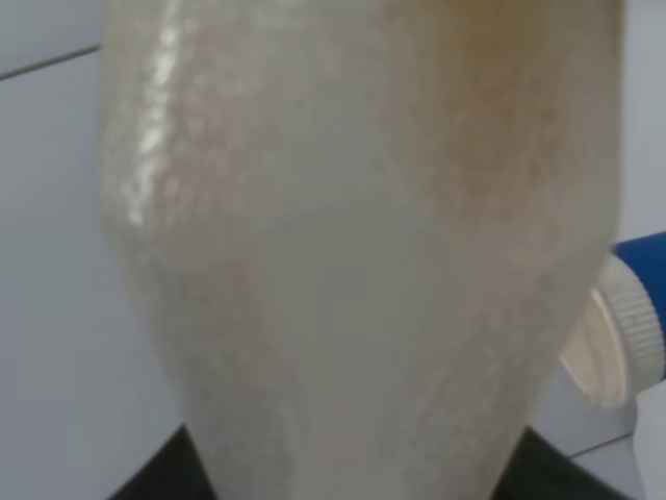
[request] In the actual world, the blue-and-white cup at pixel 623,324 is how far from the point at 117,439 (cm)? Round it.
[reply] ~34 centimetres
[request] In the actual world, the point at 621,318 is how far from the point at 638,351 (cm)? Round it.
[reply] ~2 centimetres
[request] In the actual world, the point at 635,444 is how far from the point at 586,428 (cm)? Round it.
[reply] ~3 centimetres
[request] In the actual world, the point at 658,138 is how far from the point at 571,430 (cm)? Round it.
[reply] ~23 centimetres
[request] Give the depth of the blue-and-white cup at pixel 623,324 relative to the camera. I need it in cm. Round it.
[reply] ~33 centimetres
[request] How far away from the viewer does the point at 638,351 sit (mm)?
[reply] ~327 millimetres
